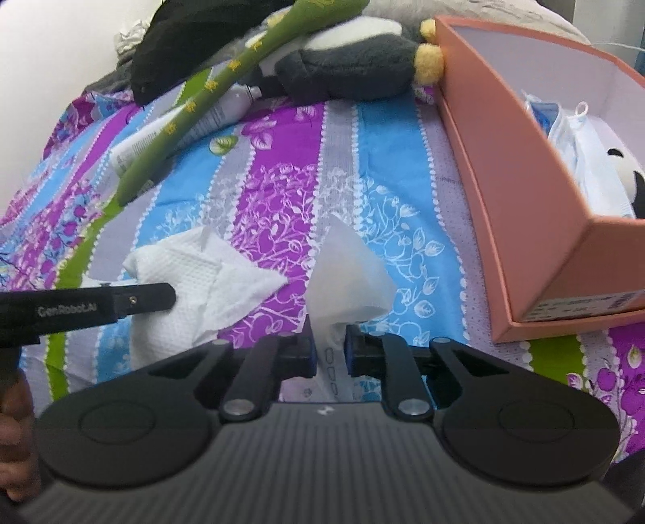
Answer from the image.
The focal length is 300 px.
Determine whether the point at x=74, y=195 or the orange box seen at x=520, y=210 is closer to the camera.
Answer:
The orange box seen at x=520, y=210.
please estimate depth for the point at x=331, y=343
Answer:
11.9 cm.
At what distance from the camera does the point at x=209, y=64 appear?
Answer:
51.9 cm.
Work out how far the point at x=477, y=277 is from the camera's viewpoint.
Answer:
19.7 cm.
